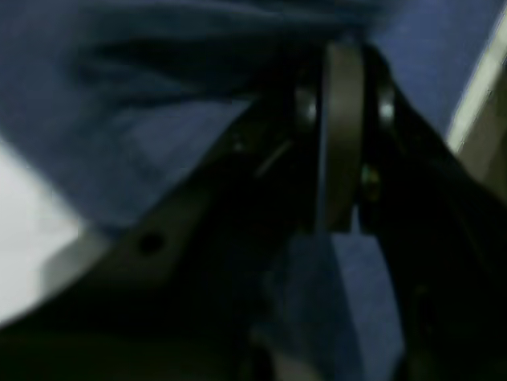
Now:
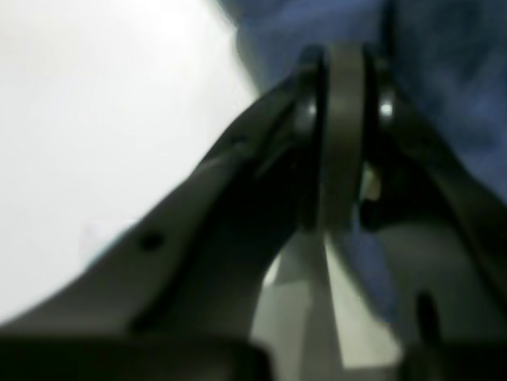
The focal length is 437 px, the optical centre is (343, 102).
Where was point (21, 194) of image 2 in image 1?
out of view
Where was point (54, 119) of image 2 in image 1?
out of view
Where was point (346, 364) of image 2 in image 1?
hidden
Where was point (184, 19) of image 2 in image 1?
out of view
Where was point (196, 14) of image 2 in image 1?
out of view
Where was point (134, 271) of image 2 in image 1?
on the gripper
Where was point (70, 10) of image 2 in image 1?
out of view
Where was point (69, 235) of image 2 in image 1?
out of view
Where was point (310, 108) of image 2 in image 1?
on the gripper
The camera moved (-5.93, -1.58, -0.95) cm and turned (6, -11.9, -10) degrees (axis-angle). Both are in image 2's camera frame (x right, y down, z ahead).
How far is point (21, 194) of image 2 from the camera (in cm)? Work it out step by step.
In image 1: out of view, so can't triangulate
Estimated depth: about 12.5 cm
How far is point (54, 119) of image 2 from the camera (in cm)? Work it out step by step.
In image 1: out of view, so can't triangulate
Estimated depth: about 12.9 cm
